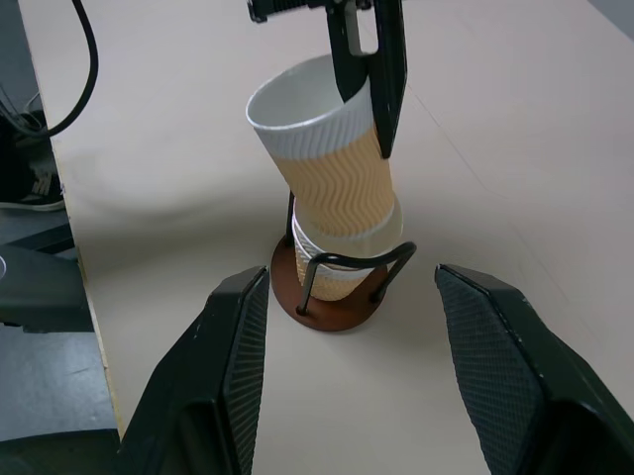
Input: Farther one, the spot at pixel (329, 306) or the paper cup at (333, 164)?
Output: the spot at pixel (329, 306)
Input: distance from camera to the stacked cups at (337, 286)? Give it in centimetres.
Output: 27.6 centimetres
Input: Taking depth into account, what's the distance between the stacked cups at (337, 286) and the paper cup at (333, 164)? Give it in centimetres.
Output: 11.6 centimetres
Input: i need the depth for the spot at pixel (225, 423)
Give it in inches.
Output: 2.4 inches
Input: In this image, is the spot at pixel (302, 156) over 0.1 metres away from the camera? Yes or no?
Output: yes
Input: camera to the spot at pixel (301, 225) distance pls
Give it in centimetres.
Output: 23.8 centimetres
